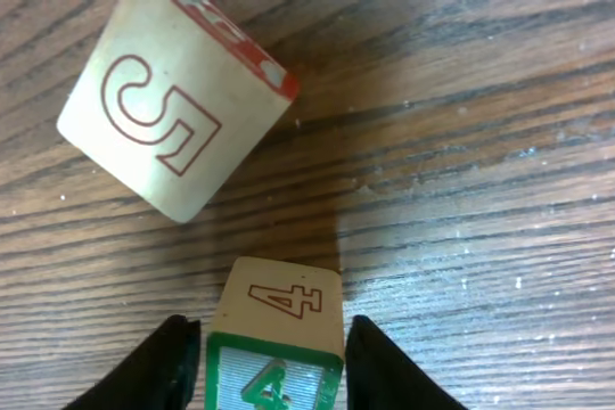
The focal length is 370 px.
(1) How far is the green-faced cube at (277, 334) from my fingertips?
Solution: 0.6 inches
